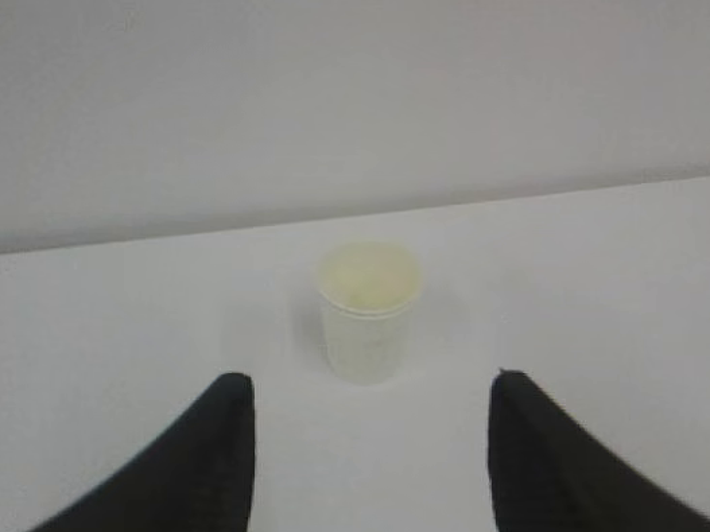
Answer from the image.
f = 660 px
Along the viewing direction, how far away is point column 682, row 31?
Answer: ~56.1 cm.
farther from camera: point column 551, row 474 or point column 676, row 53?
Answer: Point column 676, row 53.
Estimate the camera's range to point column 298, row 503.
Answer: ~41.2 cm.
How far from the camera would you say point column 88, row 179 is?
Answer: ~57.4 cm.
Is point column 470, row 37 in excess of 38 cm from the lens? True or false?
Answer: True.
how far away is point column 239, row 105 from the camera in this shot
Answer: ~54.3 cm.
